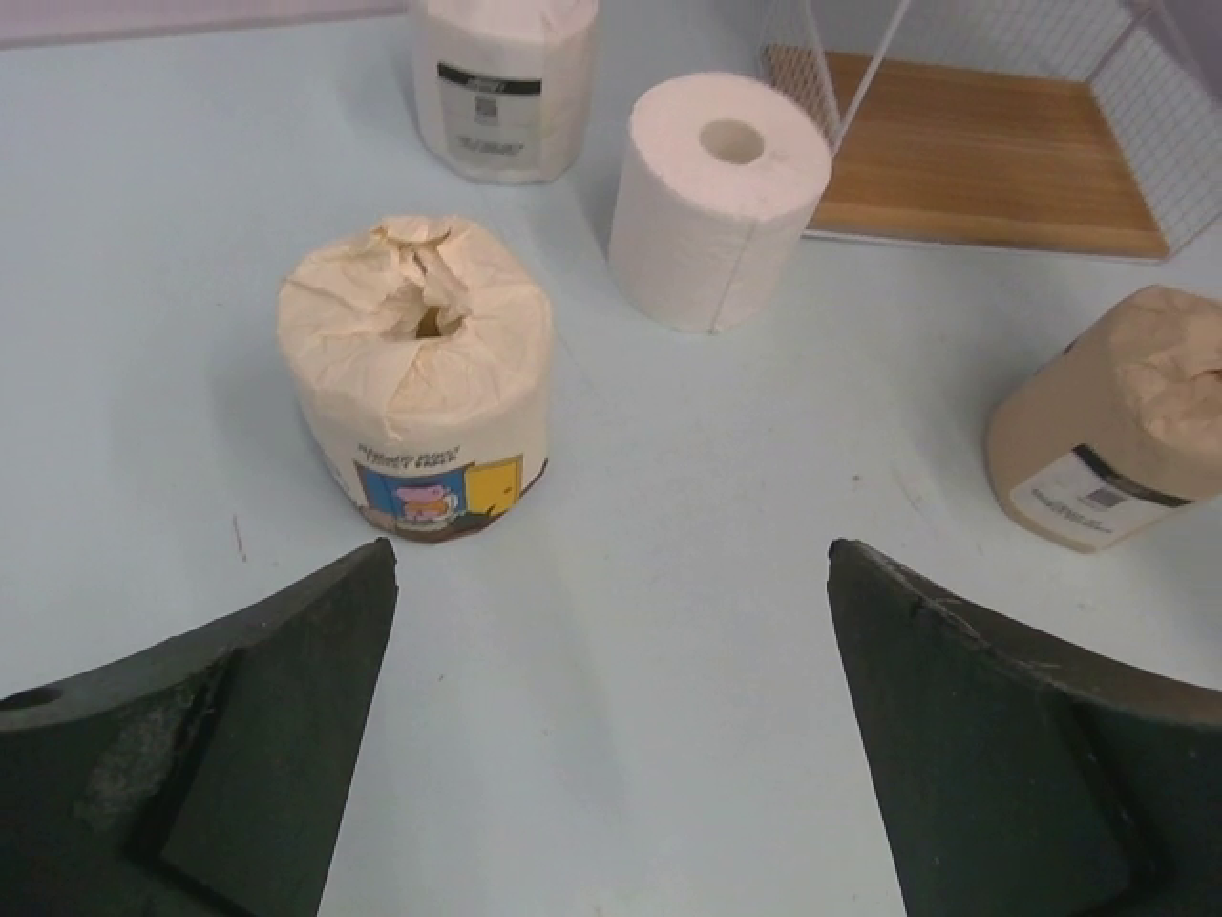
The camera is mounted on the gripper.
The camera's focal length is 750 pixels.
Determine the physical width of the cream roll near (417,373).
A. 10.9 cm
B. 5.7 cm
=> A.
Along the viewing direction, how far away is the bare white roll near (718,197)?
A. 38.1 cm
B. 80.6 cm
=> A.
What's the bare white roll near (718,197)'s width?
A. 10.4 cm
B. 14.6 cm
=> A.
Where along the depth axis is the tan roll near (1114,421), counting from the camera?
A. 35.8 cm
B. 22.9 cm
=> A.
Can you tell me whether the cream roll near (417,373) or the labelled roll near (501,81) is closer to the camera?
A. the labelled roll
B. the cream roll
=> B.
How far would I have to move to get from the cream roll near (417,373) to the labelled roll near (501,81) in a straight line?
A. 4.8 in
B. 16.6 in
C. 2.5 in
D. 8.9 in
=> D.
